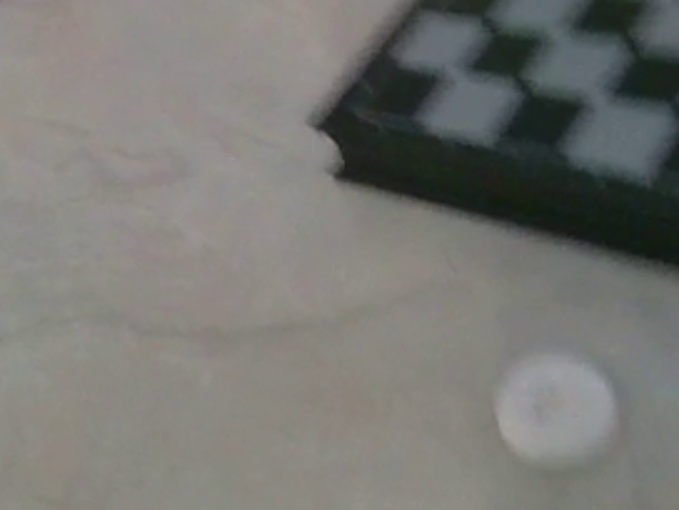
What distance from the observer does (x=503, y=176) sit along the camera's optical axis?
48.9 cm

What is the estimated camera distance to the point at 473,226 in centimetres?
51.9

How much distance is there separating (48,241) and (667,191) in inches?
14.35

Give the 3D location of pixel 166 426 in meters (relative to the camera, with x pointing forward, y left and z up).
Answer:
(0.491, 0.089, -0.087)

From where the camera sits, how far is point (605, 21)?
530 mm

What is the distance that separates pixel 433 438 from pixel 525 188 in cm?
13.0

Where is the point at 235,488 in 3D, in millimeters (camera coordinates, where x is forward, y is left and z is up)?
(456, 49, -110)

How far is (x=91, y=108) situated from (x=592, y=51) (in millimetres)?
347

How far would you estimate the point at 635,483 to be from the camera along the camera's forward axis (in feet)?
1.343

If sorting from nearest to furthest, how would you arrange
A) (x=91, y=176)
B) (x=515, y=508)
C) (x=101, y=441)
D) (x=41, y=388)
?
(x=515, y=508), (x=101, y=441), (x=41, y=388), (x=91, y=176)

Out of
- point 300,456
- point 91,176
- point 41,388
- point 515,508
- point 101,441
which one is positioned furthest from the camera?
point 91,176

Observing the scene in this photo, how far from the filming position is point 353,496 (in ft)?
1.437

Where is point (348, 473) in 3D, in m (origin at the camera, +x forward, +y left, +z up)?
(0.446, -0.003, -0.099)

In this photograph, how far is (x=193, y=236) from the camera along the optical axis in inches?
22.57

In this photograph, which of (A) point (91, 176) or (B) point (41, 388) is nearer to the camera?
(B) point (41, 388)

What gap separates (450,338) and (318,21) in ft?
0.936

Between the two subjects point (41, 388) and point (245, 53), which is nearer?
point (41, 388)

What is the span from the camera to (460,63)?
0.540m

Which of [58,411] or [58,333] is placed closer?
[58,411]

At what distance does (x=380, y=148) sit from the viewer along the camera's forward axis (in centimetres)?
52.6

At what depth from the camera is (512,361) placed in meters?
0.462

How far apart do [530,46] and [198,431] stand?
26.5 cm

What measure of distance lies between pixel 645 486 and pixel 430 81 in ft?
0.785
